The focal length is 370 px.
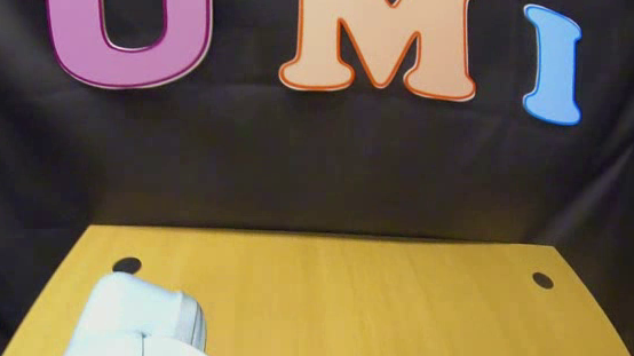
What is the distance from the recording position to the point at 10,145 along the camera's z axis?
522 millimetres

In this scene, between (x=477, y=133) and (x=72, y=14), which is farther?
(x=477, y=133)

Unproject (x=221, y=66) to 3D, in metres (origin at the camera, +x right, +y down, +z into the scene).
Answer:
(-0.134, -0.197, 0.522)

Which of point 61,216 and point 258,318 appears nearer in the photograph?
point 258,318

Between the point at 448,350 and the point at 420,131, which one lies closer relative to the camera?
the point at 448,350

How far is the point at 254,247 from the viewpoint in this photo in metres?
0.644

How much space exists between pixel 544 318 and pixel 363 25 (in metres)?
0.648

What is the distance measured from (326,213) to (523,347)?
45.5 cm

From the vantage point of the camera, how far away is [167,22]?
1.537ft

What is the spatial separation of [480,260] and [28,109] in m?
0.929

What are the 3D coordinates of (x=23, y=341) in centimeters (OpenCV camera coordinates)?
(-42.8, 24.8, 35.5)

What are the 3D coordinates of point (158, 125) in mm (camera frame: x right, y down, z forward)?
(-251, -109, 559)

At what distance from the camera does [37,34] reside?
430 mm

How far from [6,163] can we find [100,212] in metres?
0.240

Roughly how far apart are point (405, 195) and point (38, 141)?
0.693 meters

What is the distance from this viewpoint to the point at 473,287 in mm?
615

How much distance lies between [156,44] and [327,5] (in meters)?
0.256

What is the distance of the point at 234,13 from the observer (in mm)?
481

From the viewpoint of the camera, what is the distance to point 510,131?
0.623 m

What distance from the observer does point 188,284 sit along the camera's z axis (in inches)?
21.00

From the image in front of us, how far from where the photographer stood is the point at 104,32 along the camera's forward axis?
458 mm
